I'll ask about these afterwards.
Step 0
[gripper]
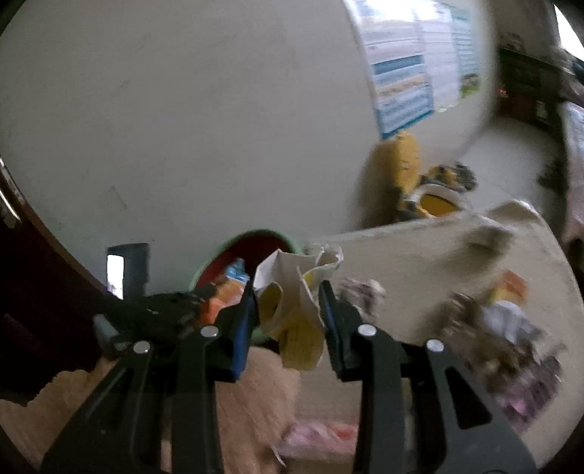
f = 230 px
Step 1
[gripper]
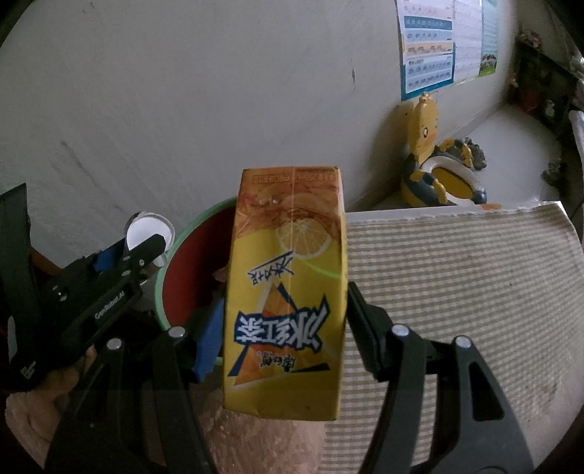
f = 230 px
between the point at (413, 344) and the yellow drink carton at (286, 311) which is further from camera the yellow drink carton at (286, 311)
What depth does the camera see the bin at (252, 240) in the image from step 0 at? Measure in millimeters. roughly 490 mm
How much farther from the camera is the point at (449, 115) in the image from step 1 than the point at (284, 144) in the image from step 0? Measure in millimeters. 152 mm
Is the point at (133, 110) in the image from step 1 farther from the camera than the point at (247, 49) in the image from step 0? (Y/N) N
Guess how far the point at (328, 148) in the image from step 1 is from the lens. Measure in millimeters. roughly 547 mm
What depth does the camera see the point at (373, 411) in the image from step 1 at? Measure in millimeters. roughly 174 mm
